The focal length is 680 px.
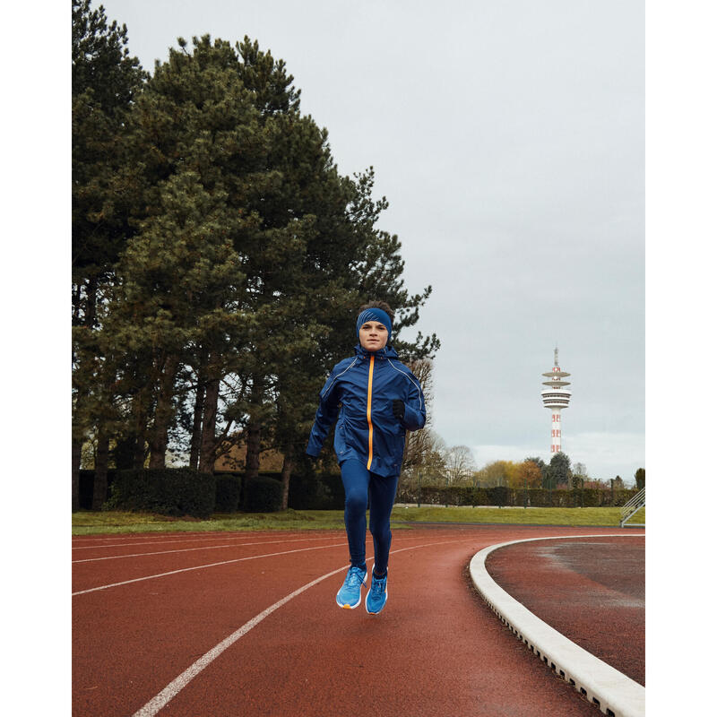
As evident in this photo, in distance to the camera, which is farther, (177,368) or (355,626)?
(177,368)

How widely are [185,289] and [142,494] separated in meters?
7.05

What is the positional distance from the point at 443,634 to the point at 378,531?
0.93 m

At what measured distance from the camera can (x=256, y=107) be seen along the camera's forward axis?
2667 centimetres

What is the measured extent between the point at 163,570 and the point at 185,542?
18.2ft

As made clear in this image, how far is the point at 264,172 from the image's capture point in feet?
82.2

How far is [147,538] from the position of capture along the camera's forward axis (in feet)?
52.5

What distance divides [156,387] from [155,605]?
1692cm

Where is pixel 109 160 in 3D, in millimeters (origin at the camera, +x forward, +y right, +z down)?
(24719, -9042, -7185)

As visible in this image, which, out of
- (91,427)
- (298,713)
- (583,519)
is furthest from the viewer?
(583,519)

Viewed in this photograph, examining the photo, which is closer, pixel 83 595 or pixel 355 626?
pixel 355 626

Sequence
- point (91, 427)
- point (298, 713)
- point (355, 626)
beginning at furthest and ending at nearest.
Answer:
point (91, 427), point (355, 626), point (298, 713)

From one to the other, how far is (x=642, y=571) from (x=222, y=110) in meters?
19.4

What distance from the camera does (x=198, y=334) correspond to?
20578mm

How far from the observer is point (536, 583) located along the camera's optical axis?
8.38 m

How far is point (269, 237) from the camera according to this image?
23844mm

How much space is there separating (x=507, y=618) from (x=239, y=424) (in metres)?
21.5

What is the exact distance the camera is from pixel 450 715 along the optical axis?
3359mm

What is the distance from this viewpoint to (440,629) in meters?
5.45

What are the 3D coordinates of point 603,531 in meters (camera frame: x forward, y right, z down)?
(26.92, 9.71, 6.87)

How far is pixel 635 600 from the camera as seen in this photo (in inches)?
280

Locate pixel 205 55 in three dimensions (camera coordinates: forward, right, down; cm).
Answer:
(2538, -570, -1132)
